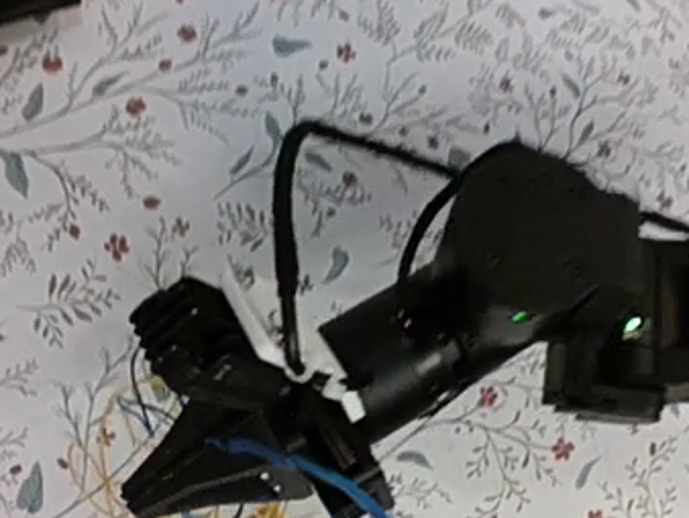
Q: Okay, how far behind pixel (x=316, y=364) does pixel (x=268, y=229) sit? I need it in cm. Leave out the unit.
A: 20.4
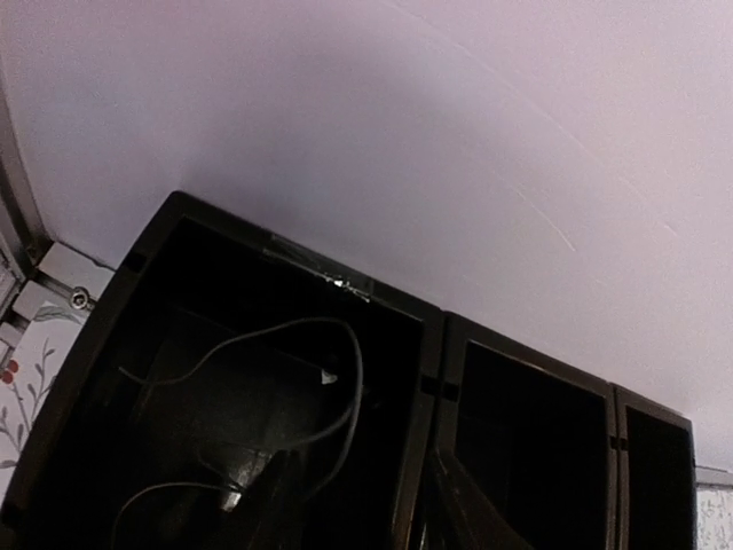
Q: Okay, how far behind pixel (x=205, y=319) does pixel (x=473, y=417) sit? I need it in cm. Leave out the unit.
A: 3.4
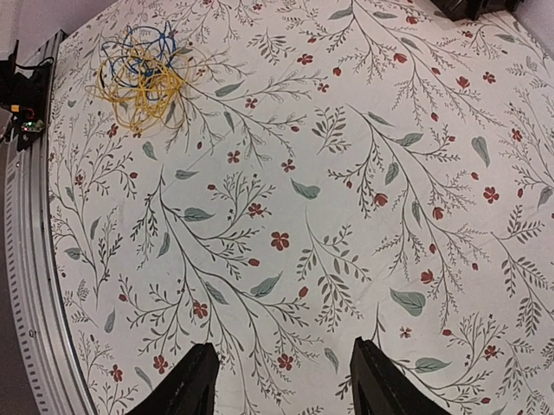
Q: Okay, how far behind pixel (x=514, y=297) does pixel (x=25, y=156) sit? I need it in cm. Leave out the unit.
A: 16.6
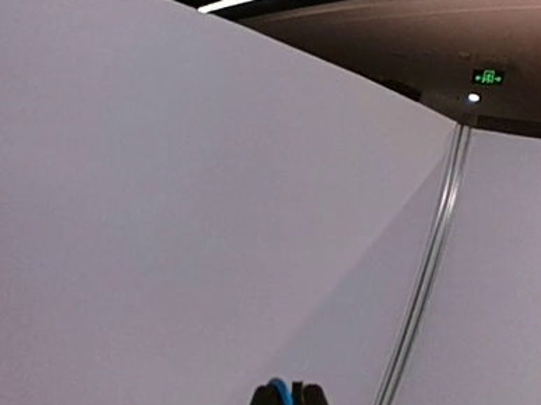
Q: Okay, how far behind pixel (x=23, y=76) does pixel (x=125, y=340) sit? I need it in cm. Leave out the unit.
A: 17.0
